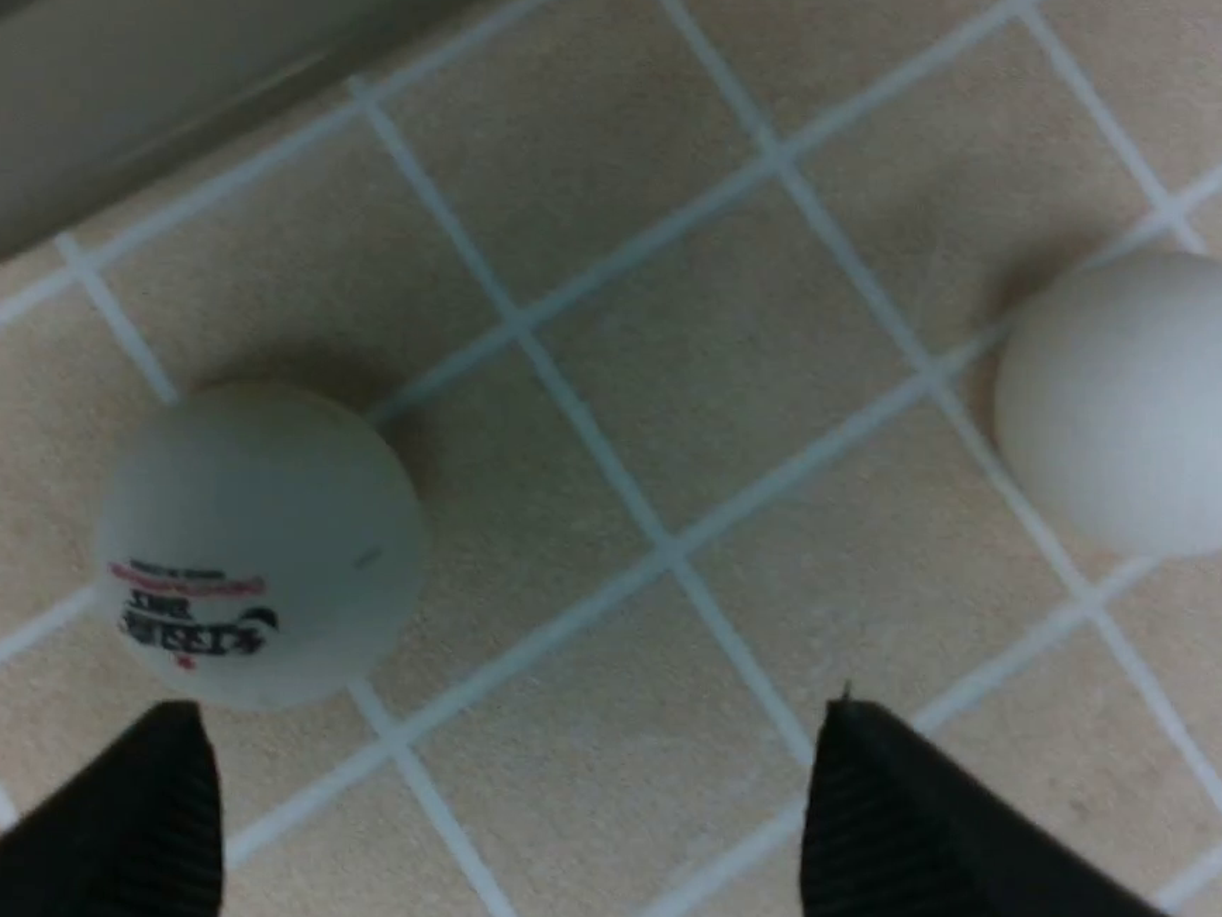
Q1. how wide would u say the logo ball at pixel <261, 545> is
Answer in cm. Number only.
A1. 3.8

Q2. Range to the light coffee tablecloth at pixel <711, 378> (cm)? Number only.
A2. 18.9

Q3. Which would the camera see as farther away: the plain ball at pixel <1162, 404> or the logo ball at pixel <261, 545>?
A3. plain ball

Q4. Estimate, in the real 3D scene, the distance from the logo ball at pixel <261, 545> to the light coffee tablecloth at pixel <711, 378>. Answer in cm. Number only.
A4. 8.0

